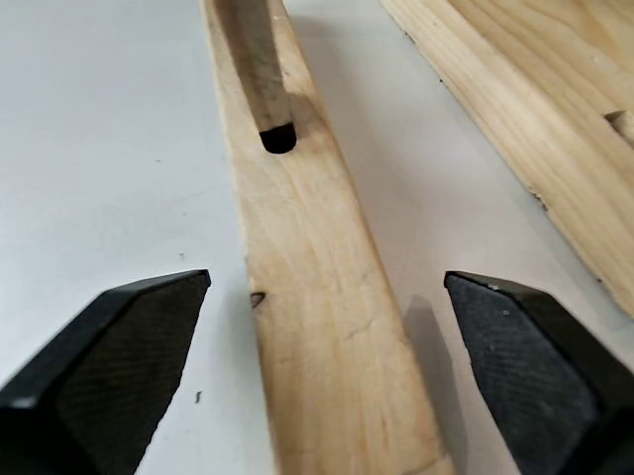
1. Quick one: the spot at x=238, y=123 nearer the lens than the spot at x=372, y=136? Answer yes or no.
yes
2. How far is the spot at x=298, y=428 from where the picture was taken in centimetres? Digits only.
7.0
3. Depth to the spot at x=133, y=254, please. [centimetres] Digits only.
10.4
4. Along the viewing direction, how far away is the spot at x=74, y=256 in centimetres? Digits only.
10.2
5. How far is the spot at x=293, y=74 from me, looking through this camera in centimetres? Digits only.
11.0
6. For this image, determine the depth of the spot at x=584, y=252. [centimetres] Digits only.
10.5
